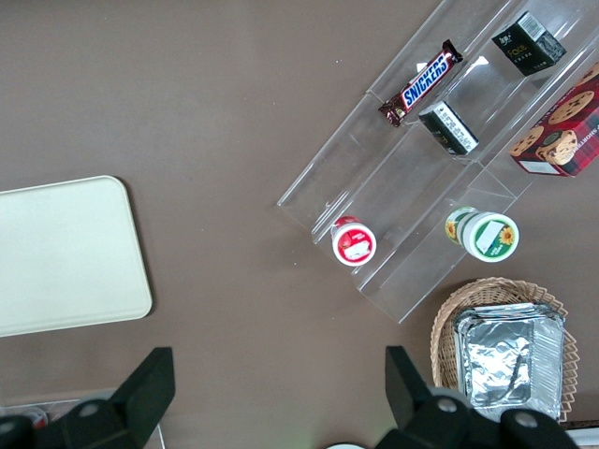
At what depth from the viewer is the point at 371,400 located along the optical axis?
668mm

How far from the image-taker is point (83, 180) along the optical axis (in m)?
0.603

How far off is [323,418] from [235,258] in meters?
0.334

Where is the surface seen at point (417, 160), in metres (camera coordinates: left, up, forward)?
(-0.178, 0.097, 0.586)

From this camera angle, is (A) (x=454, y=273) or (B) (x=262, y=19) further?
(A) (x=454, y=273)

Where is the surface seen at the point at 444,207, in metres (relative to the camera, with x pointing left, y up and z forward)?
(-0.220, 0.023, 0.590)

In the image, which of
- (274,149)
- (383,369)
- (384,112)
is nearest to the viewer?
(384,112)

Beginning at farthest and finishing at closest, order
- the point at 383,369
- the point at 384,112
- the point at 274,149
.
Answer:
the point at 383,369
the point at 274,149
the point at 384,112

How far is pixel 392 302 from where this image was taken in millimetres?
608

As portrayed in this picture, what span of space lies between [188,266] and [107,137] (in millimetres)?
243

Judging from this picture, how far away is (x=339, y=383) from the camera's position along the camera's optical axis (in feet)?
2.168

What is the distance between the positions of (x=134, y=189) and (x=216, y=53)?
0.252 m

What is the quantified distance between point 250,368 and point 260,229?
0.252 metres

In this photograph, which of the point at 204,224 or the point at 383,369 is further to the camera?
the point at 383,369

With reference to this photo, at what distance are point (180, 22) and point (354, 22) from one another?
0.259m

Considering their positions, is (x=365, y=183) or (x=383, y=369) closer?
(x=365, y=183)

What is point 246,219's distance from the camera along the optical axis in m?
0.611

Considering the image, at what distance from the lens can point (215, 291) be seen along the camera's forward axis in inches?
25.00

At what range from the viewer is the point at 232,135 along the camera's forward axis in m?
0.586

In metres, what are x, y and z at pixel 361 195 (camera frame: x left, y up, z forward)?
(-0.091, 0.042, 0.598)

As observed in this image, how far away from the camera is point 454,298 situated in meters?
0.585

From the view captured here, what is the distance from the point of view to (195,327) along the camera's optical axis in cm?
64.8

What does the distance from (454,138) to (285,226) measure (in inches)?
11.42
